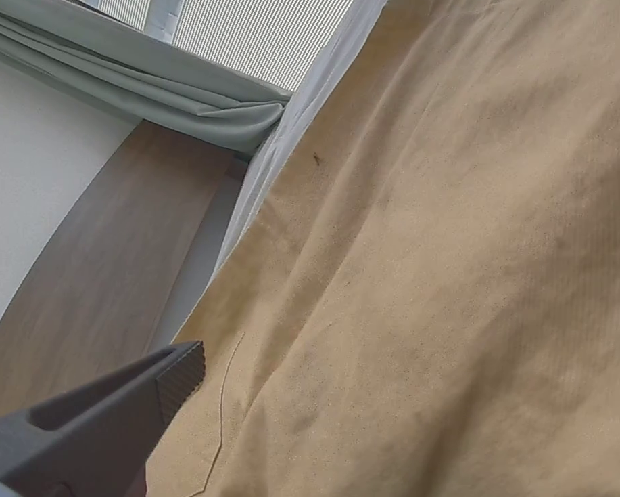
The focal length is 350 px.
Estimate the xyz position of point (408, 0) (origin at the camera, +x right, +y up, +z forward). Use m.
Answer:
(0.058, 0.153, 0.177)

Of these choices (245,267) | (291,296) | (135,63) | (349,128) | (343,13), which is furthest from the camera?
(135,63)

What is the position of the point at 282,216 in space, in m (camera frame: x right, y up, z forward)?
(-0.019, 0.022, 0.247)

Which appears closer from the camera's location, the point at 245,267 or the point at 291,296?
the point at 291,296

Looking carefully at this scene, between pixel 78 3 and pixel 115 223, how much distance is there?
0.838 meters

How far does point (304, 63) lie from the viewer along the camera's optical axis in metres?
1.091

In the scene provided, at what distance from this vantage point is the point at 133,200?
1.103m

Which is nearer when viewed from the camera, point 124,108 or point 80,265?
point 80,265

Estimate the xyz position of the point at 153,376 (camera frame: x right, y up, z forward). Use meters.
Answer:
(-0.037, -0.031, 0.082)

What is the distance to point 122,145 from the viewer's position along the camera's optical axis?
1.174 meters

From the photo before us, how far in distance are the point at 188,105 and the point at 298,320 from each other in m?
1.168

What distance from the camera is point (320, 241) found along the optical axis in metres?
0.176

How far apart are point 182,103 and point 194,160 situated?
0.220 m

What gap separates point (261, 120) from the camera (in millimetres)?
1158

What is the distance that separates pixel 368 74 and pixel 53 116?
1.419 m

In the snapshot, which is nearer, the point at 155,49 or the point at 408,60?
the point at 408,60

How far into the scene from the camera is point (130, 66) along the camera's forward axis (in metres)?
1.061

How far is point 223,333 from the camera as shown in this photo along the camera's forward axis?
0.948ft

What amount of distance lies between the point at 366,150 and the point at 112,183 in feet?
3.818

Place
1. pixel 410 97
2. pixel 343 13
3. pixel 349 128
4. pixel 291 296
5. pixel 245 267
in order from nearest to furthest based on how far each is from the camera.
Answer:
pixel 410 97, pixel 291 296, pixel 349 128, pixel 245 267, pixel 343 13

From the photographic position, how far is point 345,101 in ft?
0.713

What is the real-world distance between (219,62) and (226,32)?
0.115 m

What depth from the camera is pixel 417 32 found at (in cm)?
17.7
